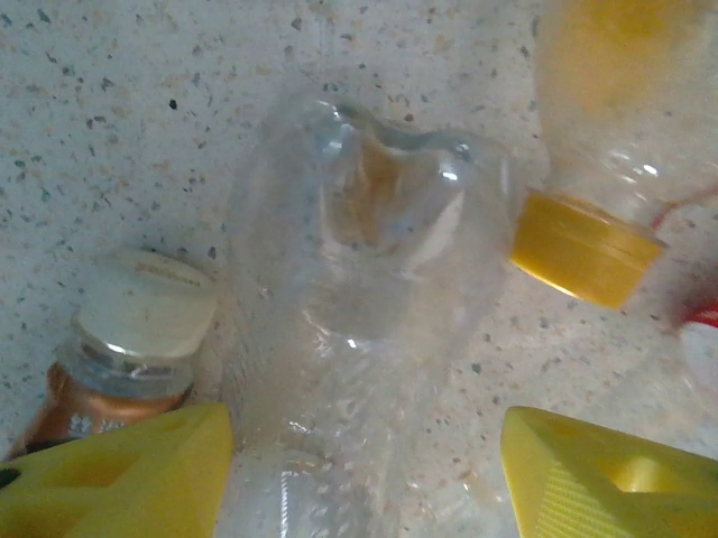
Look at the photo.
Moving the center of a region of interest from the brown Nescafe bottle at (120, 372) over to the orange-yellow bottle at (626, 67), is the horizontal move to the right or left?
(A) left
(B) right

B

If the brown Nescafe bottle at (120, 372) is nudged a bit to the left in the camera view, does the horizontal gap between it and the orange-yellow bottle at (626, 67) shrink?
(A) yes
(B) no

B

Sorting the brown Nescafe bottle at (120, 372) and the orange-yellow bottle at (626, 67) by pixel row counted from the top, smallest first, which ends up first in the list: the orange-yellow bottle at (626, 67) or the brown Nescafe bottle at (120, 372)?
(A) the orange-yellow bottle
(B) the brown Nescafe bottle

A

